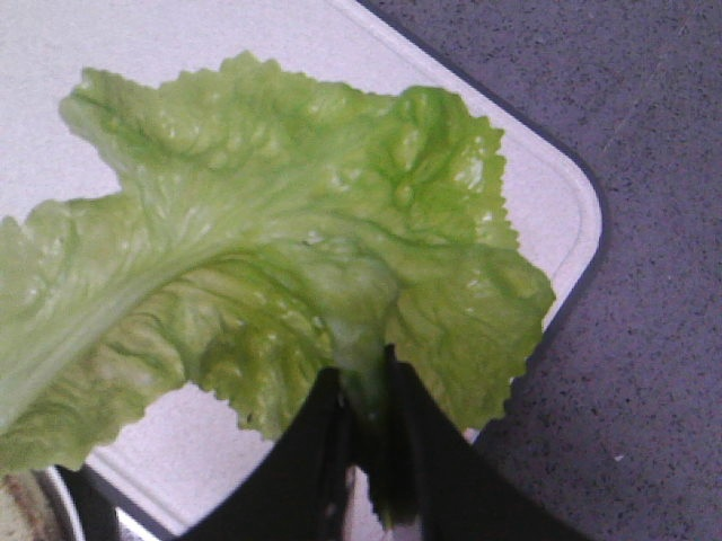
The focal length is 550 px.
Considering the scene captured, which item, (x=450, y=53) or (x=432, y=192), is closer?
(x=432, y=192)

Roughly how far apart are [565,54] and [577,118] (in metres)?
0.04

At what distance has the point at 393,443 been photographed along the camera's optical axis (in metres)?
0.08

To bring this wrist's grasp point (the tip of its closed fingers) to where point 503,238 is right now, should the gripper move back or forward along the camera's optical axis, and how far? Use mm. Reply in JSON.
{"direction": "forward", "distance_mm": 34}

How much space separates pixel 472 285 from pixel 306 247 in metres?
0.04

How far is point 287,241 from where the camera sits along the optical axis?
0.401 feet

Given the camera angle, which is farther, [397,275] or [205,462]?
[205,462]

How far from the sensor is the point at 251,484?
0.07 metres

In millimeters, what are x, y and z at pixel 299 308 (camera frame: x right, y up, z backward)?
(-13, -11, -123)

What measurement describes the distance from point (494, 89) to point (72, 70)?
196mm

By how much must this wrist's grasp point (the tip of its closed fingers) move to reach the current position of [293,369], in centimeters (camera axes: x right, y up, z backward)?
(-1.7, 0.7, -1.0)

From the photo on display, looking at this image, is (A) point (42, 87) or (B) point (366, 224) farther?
(A) point (42, 87)

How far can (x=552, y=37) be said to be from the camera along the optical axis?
0.968ft

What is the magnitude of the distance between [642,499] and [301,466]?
219 millimetres

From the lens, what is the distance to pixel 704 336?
262 millimetres

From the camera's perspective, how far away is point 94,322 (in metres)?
0.12

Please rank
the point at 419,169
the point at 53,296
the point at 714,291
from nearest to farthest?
the point at 53,296 < the point at 419,169 < the point at 714,291

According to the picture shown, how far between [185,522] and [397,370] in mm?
141

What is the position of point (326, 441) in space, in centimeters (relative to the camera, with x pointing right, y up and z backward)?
(-0.5, -2.7, -8.3)

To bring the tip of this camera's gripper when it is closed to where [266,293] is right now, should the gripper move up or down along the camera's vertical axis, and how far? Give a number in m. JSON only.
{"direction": "up", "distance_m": 0.024}

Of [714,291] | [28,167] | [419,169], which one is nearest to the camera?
[419,169]

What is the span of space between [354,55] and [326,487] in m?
0.23

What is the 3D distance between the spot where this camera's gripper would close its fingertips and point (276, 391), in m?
0.02

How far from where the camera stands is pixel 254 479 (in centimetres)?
7.5

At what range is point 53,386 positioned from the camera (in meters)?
0.12

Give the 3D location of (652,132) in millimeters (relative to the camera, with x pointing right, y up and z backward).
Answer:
(152, 64, -289)

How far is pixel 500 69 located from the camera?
28.4cm
